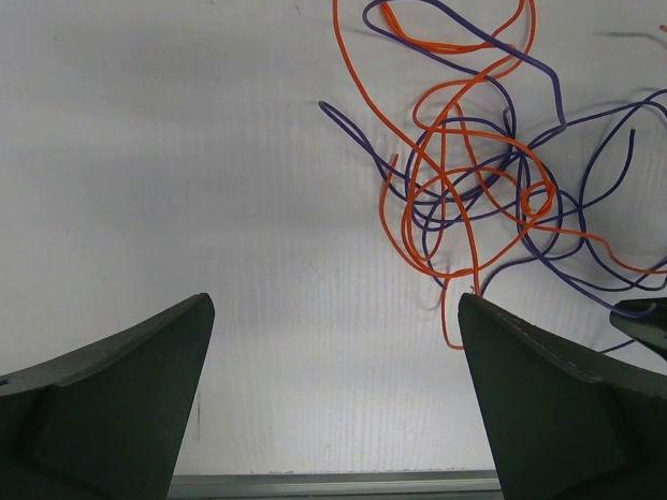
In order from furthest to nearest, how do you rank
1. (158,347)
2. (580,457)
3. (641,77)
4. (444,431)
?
(444,431) > (641,77) > (158,347) > (580,457)

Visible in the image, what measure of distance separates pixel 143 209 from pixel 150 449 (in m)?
0.140

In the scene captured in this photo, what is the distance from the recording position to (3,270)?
21.6 cm

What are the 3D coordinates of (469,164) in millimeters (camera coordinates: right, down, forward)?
(71, -44, 218)

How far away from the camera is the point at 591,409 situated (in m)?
0.071

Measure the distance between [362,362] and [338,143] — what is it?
12.4cm

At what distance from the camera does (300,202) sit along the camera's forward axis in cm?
21.7

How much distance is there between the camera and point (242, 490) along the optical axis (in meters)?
0.263

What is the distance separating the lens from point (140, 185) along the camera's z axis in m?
0.209

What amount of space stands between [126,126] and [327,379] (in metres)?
0.171

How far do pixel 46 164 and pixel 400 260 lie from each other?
183 millimetres

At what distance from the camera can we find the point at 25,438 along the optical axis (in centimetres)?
6.2

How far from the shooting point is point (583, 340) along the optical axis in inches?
9.91

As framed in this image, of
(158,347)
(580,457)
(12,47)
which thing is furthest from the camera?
(12,47)

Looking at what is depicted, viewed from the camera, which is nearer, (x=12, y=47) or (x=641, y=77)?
(x=12, y=47)

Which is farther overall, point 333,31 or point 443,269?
point 443,269

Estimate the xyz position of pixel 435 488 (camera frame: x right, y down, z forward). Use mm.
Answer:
(68, 158, 274)

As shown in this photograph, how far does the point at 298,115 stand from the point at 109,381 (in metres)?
0.155

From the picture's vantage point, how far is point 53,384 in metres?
0.072

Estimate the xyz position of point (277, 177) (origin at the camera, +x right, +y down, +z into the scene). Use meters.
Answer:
(-0.028, -0.036, 0.213)

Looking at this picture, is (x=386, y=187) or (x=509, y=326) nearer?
(x=509, y=326)

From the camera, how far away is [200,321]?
13.8 cm

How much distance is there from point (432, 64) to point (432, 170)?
1.99 inches
